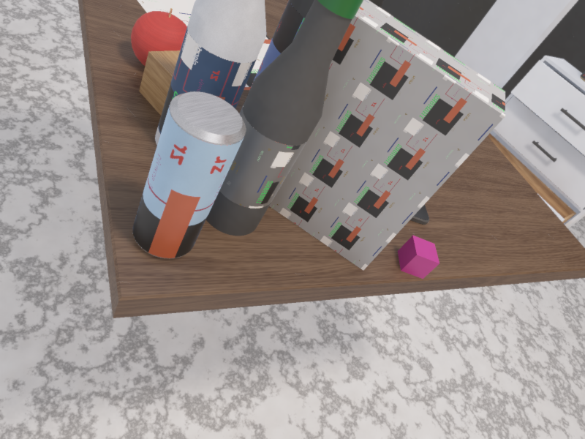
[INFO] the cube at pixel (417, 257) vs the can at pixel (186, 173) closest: The can
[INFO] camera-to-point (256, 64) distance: 26.5 in
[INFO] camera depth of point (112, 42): 21.4 in
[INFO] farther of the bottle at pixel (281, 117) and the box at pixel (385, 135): The box
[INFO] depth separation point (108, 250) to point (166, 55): 4.3 in
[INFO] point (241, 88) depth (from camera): 16.2 in
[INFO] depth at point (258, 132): 13.4 in
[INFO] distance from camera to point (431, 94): 13.6 in
